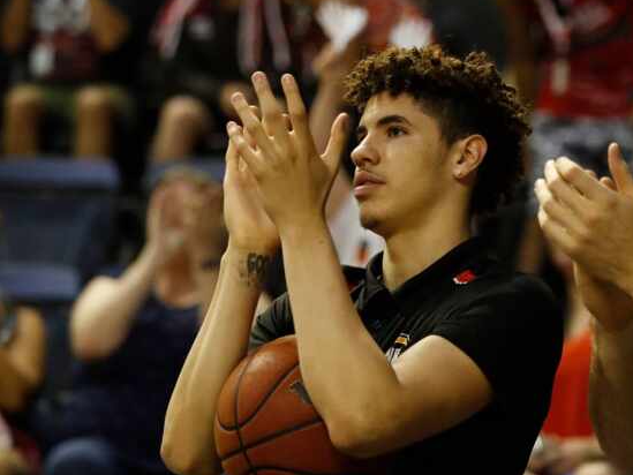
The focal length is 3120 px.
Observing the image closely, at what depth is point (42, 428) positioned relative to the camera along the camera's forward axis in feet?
40.2

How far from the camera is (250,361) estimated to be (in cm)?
600

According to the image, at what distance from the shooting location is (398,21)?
1377cm

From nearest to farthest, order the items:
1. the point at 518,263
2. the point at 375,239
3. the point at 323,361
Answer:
1. the point at 323,361
2. the point at 375,239
3. the point at 518,263

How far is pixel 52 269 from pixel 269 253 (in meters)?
8.46

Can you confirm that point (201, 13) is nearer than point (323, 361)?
No

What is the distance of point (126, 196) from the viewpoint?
16.2 m

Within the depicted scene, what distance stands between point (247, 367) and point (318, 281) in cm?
37

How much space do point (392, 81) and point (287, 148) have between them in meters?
0.70

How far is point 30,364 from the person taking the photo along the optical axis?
38.4ft

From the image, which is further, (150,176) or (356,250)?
(150,176)

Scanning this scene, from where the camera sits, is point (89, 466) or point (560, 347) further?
point (89, 466)

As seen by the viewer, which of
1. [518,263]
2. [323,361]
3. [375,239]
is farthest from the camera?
[518,263]

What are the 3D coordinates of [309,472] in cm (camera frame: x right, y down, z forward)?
(-1, 43, 565)

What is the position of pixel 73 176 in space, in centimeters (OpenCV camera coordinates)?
(-123, -31, 1575)

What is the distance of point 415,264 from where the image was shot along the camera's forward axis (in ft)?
20.7

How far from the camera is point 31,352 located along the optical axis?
11786 millimetres

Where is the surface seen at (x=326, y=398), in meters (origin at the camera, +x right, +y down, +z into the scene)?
(0.02, 0.28, 5.51)

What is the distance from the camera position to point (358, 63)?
21.9 ft

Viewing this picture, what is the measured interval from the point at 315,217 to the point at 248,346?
0.71m

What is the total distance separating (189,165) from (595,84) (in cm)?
197

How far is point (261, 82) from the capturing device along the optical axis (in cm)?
592

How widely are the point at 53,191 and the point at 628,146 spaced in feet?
11.1
